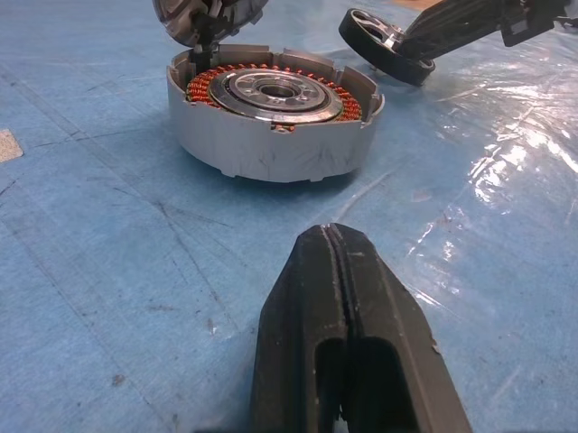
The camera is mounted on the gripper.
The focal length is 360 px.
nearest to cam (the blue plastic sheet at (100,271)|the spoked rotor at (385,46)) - The blue plastic sheet
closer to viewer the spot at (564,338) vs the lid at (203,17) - The spot at (564,338)
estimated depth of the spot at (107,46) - 10 inches
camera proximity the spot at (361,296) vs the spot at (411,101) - The spot at (361,296)
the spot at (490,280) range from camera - 5 inches
